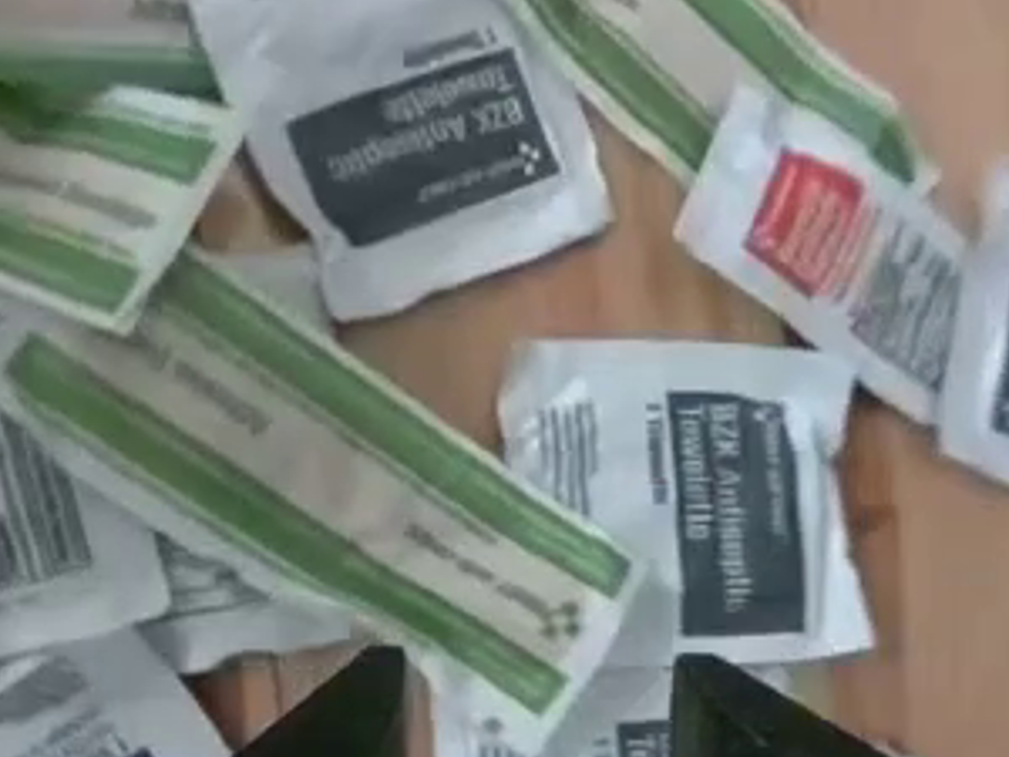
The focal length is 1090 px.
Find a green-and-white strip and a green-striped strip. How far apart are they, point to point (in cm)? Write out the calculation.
Green-and-white strip: pixel (670, 28), depth ~ 16.6 cm
Green-striped strip: pixel (243, 506), depth ~ 14.5 cm
Offset in the image plane ~ 9.5 cm
Depth offset = 16.6 - 14.5 = 2.1 cm
Total distance = sqrt(offset in the image plane**2 + depth offset**2) = sqrt(9.5**2 + 2.1**2) = 9.7 cm
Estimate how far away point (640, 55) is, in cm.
16.4
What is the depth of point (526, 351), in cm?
15.9
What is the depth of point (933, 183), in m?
0.17
